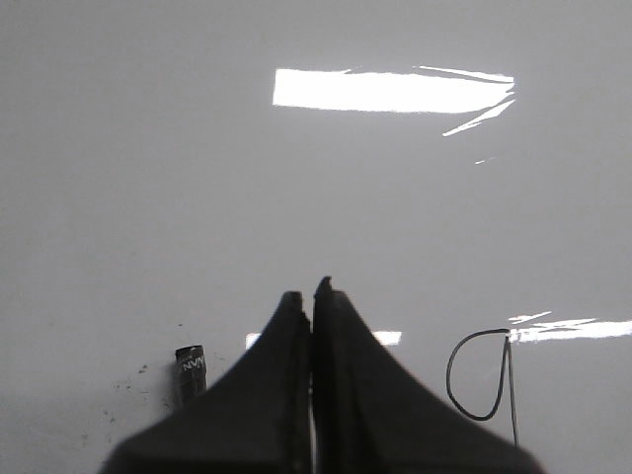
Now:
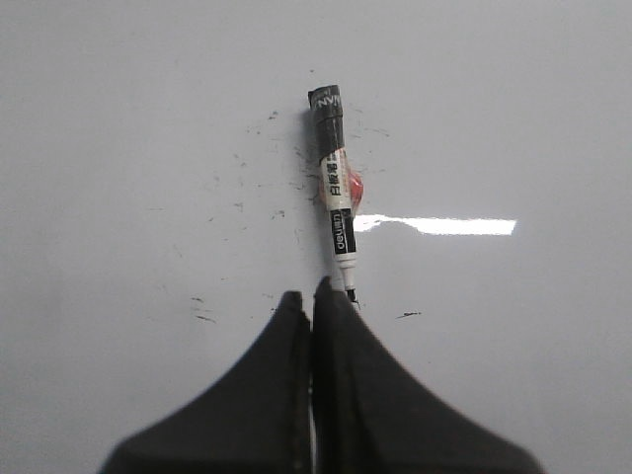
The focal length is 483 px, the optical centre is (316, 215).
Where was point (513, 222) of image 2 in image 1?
hidden
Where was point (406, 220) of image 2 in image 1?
hidden
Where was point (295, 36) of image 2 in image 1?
[166, 294]
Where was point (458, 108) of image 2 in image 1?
hidden
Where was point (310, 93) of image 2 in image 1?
[177, 352]
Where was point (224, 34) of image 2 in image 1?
[100, 296]
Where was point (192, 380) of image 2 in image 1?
out of view
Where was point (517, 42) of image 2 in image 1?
[350, 293]
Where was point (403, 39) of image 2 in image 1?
[259, 293]
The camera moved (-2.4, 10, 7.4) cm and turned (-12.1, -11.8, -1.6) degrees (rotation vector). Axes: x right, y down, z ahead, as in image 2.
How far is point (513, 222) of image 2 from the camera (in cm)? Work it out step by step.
Same point in image 1: hidden, so can't triangulate
Depth by eye ~ 32.9 cm
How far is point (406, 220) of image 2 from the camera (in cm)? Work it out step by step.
Same point in image 1: hidden, so can't triangulate
Depth by eye ~ 32.7 cm
